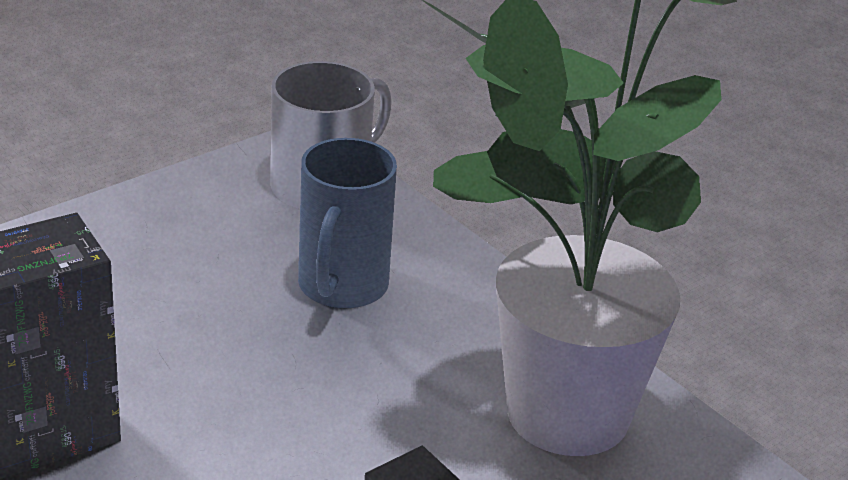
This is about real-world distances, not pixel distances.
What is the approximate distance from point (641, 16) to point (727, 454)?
2.586 meters

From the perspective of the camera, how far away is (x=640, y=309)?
1.127m

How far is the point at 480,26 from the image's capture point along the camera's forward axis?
11.737 ft

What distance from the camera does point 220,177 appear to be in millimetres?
1441

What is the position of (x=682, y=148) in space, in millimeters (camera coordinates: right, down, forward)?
(514, -182, 3210)

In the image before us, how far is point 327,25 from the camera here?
11.592 feet

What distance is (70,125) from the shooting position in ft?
10.262

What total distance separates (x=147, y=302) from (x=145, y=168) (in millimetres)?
1771

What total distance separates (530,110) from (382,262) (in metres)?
0.372

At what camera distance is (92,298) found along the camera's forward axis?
3.511ft

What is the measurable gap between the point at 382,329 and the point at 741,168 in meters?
2.006

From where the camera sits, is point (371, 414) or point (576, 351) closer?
point (576, 351)

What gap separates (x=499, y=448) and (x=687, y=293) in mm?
1690

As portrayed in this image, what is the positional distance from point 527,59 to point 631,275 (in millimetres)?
265

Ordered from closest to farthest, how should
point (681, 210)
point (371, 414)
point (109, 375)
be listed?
point (681, 210), point (109, 375), point (371, 414)

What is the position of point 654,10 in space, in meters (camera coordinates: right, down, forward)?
(0.529, -0.526, 3.698)

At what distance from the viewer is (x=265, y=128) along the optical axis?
316.7 centimetres

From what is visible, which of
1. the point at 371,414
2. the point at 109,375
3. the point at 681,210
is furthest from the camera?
the point at 371,414

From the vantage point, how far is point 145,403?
1.189m

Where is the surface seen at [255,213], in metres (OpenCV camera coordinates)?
(-0.146, -0.023, 1.399)

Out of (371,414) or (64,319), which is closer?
(64,319)

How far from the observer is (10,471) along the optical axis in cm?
111.5
